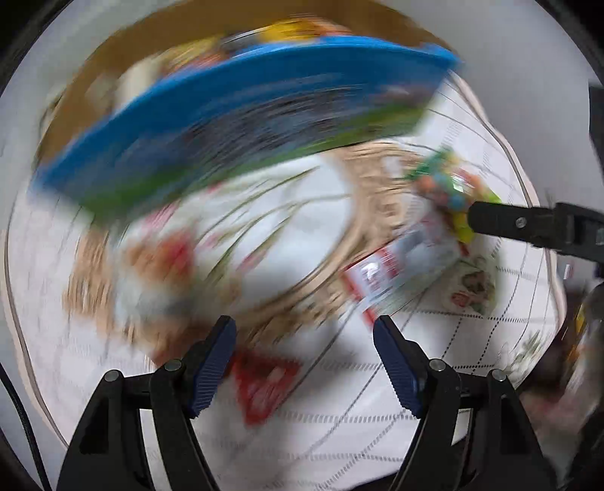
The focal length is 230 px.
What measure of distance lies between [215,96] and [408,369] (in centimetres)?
14.9

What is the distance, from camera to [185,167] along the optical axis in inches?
5.34

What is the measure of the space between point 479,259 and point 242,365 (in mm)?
245

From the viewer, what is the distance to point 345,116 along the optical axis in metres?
0.146

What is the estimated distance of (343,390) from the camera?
0.562 ft

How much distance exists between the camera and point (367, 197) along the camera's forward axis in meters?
0.181

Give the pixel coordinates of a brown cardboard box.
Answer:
[125,60]

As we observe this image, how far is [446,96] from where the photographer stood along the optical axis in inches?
8.06

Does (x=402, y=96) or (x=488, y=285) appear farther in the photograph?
(x=488, y=285)

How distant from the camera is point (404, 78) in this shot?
11.2 centimetres

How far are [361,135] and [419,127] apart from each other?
7.2cm

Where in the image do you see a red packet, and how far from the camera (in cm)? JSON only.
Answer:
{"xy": [264, 385], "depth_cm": 16.7}

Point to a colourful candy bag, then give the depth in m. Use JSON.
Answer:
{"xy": [449, 196], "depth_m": 0.185}

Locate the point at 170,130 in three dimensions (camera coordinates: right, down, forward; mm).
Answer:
(-70, -68, 98)

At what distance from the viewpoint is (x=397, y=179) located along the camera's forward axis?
0.186 m

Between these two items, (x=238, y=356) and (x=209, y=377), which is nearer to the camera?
(x=209, y=377)

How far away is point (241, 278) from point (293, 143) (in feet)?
0.356

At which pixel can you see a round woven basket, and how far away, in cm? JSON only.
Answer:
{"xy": [370, 212], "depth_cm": 18.0}

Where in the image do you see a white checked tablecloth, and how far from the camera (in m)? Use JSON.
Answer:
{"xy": [340, 434], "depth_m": 0.166}

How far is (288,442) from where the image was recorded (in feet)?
0.533

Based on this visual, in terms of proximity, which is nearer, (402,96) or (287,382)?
(402,96)

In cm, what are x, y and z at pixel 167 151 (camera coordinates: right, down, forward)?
(-8.0, -6.2, 11.2)

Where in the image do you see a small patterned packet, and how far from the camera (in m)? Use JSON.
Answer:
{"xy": [476, 287], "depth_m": 0.184}
